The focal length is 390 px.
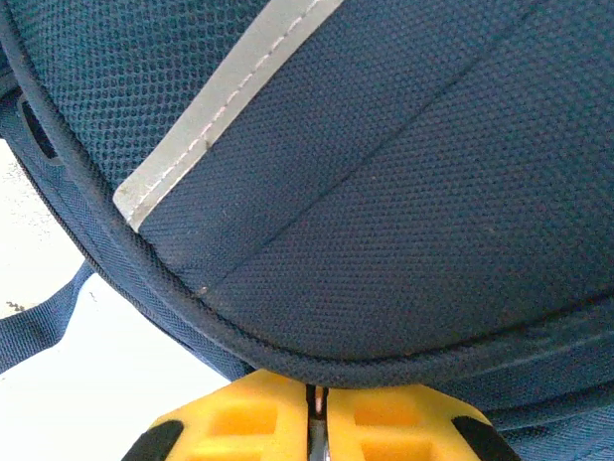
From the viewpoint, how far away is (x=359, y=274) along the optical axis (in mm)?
64

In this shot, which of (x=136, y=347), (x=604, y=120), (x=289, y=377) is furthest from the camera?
(x=136, y=347)

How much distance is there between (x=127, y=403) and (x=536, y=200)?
0.202 m

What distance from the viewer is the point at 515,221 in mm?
53

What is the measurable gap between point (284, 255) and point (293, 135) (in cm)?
2.1

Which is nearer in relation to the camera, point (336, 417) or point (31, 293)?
point (336, 417)

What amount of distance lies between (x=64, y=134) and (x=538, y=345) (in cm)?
9.5

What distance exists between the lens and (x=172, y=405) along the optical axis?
0.618 ft

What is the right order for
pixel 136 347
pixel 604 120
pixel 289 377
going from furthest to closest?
pixel 136 347 → pixel 289 377 → pixel 604 120

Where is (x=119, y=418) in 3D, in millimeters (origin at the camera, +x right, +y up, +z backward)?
(-91, -92, -189)

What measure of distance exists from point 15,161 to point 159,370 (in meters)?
0.129

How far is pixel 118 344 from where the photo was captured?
0.191 m

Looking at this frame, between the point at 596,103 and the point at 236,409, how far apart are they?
72 mm

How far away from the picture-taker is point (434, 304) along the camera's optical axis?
0.201 ft

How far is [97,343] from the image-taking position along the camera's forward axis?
191 mm

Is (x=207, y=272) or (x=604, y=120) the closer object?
(x=604, y=120)

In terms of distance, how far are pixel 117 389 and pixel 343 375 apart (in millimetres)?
167

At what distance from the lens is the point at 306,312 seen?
0.069 m

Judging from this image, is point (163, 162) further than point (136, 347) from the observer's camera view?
No

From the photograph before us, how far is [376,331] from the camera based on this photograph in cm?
6.6

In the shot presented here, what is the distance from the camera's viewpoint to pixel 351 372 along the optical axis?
6.6 centimetres

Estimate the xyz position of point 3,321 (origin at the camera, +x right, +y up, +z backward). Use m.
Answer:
(-0.147, -0.044, -0.188)

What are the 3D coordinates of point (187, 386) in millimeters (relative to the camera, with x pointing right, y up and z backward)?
(-58, -76, -189)
